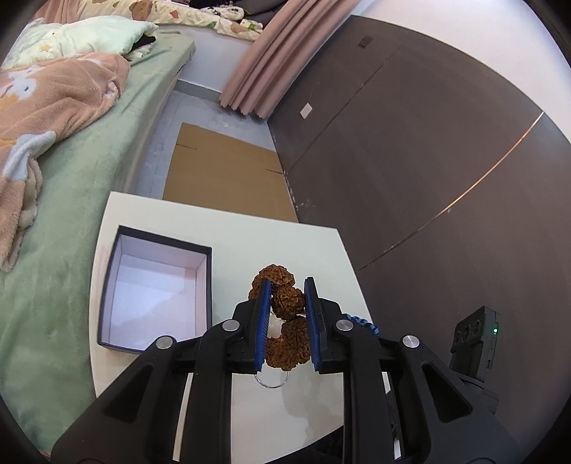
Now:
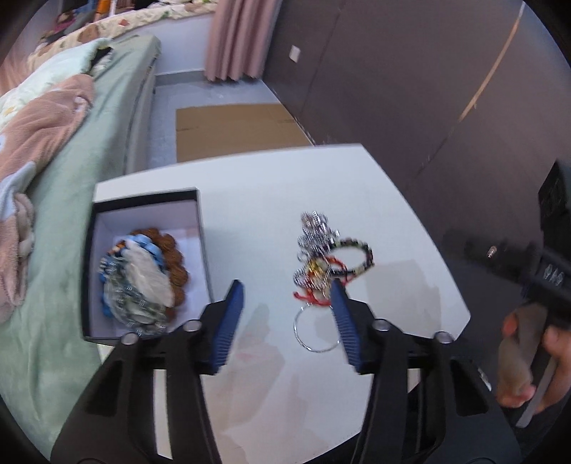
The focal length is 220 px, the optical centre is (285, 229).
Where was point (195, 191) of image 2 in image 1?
[209, 248]
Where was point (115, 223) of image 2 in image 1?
[130, 246]
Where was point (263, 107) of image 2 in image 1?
[259, 150]
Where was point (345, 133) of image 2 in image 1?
[325, 201]
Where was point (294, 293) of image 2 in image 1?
hidden
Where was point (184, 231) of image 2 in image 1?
[184, 270]
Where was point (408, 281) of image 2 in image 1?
hidden
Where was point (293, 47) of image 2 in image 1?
[307, 105]
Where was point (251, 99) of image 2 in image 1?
[251, 138]
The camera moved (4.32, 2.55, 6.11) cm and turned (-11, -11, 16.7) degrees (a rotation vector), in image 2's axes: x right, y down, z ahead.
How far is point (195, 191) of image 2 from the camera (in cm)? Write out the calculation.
In image 1: (209, 248)
Lens distortion: too large to triangulate
Depth ~ 17.3 cm
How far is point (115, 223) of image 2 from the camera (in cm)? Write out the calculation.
In image 1: (130, 246)
Lens distortion: too large to triangulate
Depth ~ 16.4 cm
